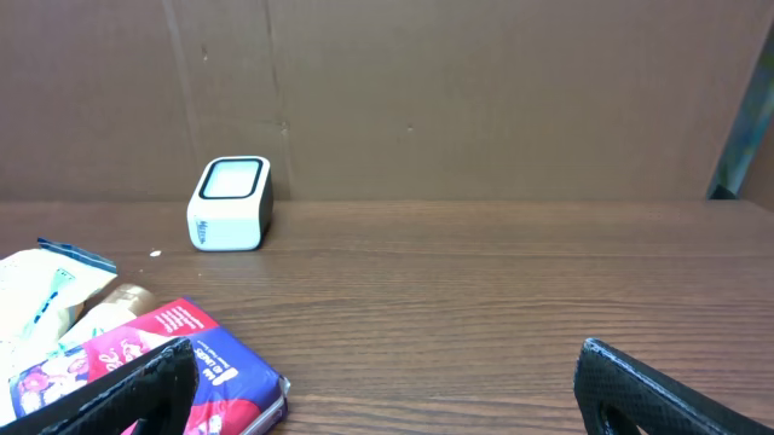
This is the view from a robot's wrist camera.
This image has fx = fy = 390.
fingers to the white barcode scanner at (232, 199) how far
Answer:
Close to 0.446 metres.
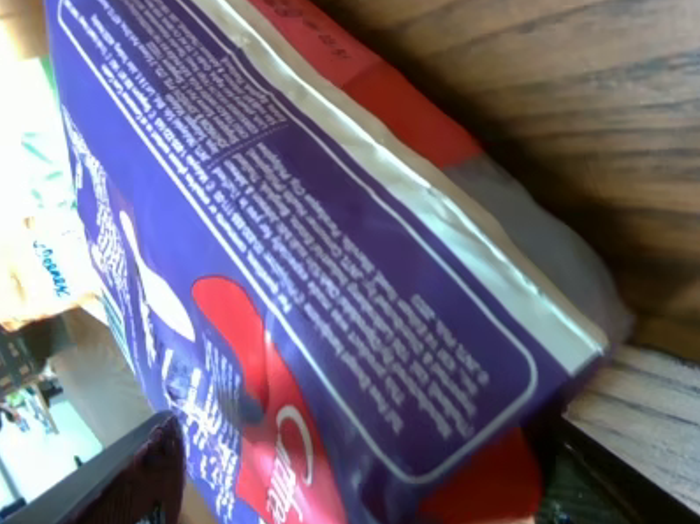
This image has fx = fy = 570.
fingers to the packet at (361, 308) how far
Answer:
Close to 0.028 metres.
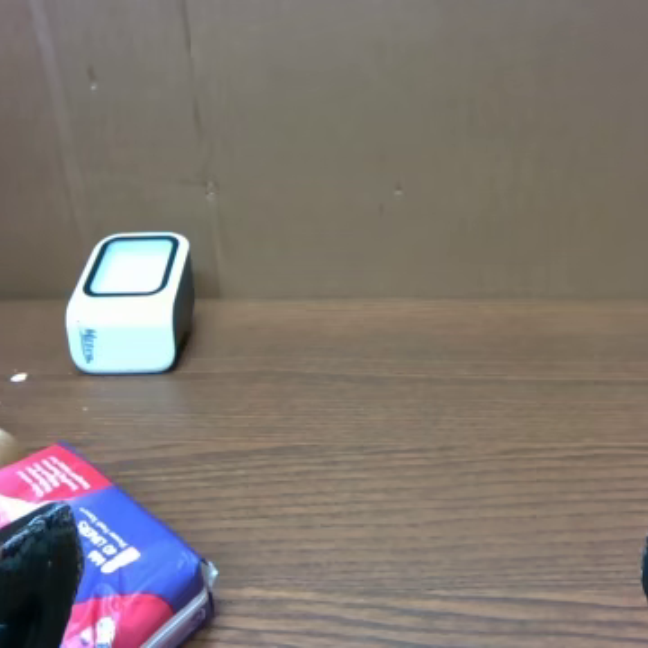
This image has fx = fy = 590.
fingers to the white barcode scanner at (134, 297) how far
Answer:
Close to 0.446 metres.
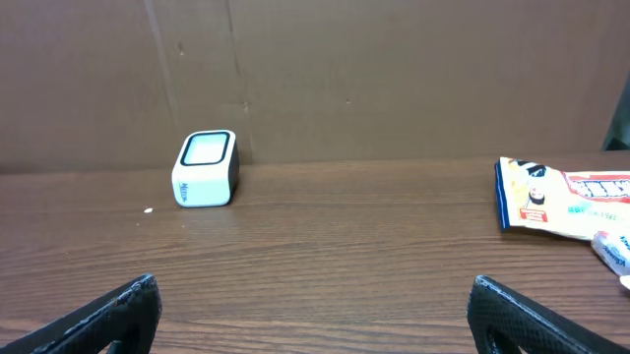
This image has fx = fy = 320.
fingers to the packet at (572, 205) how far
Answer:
Close to 0.417 metres.
